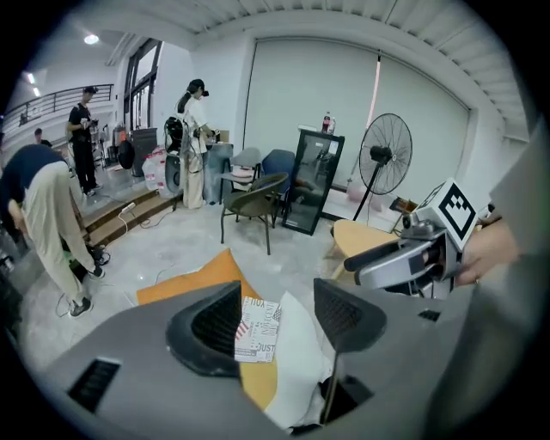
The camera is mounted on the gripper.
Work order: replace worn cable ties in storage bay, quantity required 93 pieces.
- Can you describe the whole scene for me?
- A wide, round view looks into a white room with a pale floor, where a few people are standing or bending over on the left. Chairs, a dark glass-door cabinet and a large standing fan are near the back wall. In the foreground are the dark jaws of a gripper, with orange and white fabric items between and beyond them.
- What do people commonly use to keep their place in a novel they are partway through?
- A bookmark
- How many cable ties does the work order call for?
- The work order calls for 93 pieces.
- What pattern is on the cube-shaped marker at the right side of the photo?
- A black-and-white square code pattern
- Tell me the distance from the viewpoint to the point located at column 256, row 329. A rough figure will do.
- About 39 cm
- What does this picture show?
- It shows a fisheye view from a gripper of a bright indoor room with several people, some chairs, a large fan and a glass-door cabinet.
